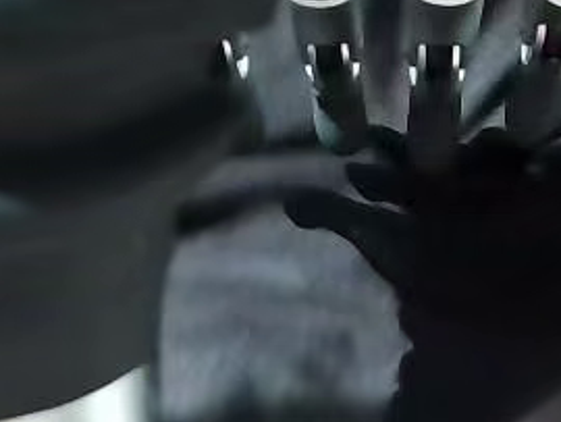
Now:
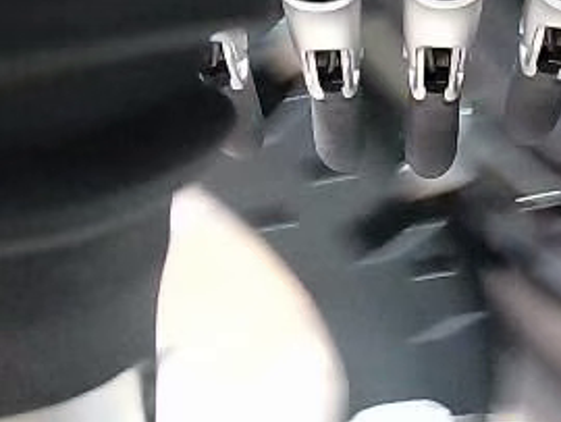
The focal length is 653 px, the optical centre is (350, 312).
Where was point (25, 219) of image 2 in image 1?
on the gripper
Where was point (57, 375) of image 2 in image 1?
on the gripper
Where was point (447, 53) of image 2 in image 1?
on the gripper
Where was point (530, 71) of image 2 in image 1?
on the gripper
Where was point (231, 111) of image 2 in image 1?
on the gripper
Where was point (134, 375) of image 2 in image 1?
on the gripper
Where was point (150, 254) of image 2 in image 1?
on the gripper
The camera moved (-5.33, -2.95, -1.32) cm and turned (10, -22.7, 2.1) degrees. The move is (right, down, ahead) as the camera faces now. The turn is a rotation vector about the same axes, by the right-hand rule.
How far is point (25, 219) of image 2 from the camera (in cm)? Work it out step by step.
Same point in image 1: it moves with the camera, so can't triangulate
Depth by eye ≈ 6.2 cm
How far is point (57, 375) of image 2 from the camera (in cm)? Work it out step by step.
Same point in image 1: it moves with the camera, so can't triangulate
Depth by eye ≈ 7.5 cm
